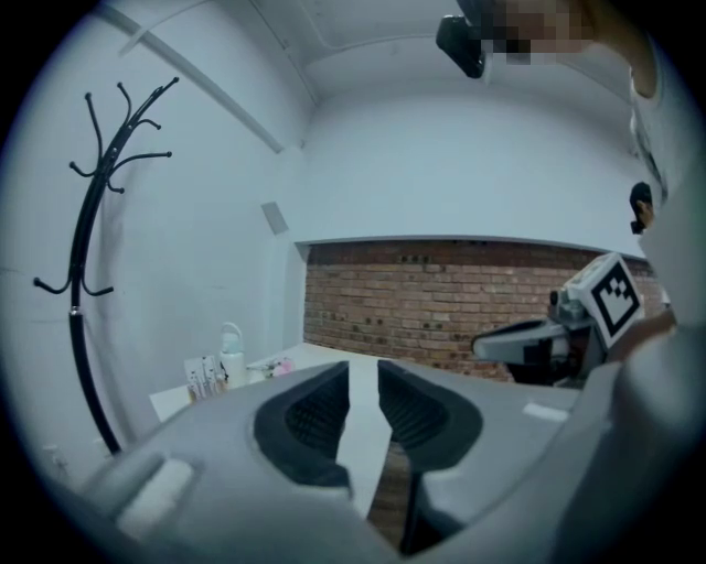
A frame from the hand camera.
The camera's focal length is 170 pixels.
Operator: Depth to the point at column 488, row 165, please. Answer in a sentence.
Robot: It's roughly 29.2 inches from the lens.
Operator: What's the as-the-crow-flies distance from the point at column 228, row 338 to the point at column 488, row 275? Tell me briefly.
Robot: Around 48.2 inches.
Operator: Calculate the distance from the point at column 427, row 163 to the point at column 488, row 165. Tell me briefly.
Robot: Estimated: 15.1 inches.
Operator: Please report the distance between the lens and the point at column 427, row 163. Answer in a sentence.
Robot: The depth is 33.6 inches.
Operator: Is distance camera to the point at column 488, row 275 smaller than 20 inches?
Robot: nope
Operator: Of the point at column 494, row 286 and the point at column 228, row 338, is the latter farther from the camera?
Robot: nope
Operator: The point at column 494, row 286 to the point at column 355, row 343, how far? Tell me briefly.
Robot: Best guess: 36.2 inches.
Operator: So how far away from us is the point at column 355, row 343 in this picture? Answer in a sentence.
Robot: It's 40.7 inches away.
